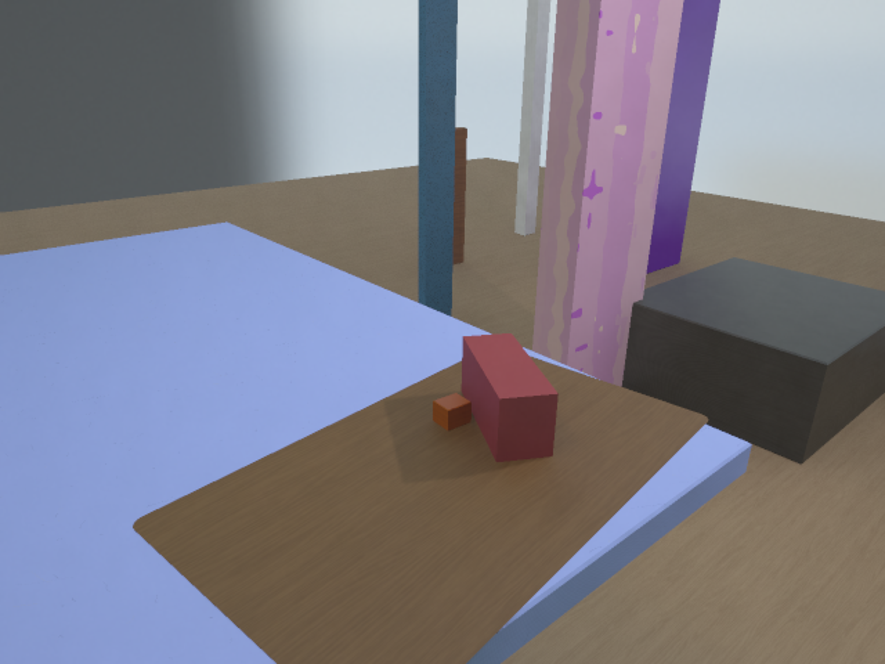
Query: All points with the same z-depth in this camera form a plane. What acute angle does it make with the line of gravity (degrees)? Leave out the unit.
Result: 22
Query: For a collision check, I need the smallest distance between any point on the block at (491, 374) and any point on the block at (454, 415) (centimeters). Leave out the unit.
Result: 0.5
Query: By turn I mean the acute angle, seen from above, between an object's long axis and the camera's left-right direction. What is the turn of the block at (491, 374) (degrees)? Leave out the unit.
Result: 79
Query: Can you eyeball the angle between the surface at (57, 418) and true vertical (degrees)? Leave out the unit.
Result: 90
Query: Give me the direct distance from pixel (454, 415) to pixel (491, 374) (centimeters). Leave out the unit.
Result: 5.1
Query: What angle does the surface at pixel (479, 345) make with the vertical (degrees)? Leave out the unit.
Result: 89
